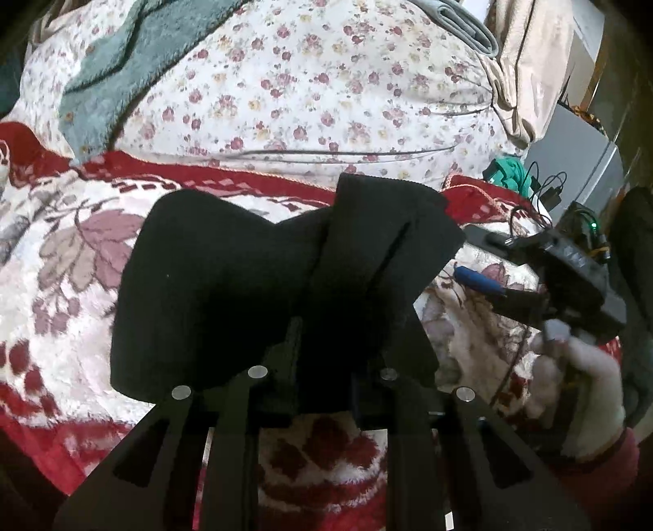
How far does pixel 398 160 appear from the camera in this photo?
0.465 metres

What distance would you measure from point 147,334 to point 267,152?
381mm

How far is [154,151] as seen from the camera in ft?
1.158

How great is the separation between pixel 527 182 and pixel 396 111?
0.443 meters

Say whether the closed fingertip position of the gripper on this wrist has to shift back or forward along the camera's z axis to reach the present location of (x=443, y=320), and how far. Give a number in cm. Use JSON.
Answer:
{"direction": "forward", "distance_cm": 12.7}

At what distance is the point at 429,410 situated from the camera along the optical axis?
66 mm

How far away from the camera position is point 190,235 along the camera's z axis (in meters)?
0.143

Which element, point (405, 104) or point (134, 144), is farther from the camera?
point (405, 104)

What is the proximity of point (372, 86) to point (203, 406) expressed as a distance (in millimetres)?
587

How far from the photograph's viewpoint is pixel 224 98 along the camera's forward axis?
35.4cm

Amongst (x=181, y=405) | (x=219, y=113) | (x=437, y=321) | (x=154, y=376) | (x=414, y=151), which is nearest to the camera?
(x=181, y=405)

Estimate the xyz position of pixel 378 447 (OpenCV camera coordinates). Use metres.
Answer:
(0.040, 0.132, 0.146)

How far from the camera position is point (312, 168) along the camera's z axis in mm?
439

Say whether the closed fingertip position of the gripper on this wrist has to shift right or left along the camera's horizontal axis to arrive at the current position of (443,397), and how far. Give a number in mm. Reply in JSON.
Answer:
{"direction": "right", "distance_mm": 41}

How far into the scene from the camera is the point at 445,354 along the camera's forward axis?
0.226 m

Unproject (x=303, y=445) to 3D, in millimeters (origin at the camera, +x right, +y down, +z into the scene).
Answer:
(-13, 117, 135)

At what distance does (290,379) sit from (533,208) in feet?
2.334

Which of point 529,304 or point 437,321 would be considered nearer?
point 529,304

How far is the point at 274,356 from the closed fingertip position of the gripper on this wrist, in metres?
0.046

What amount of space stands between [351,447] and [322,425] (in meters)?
0.027

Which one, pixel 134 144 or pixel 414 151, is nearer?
pixel 134 144

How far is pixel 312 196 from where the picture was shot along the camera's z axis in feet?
1.308

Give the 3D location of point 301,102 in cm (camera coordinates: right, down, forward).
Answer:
(-4.0, -30.7, 39.6)

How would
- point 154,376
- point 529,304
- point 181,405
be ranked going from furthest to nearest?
point 529,304 → point 154,376 → point 181,405

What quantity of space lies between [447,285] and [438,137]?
367mm

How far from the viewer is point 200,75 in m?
0.328

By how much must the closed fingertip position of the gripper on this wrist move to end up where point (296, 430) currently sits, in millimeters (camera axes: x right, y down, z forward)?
(-17, 74, 11)
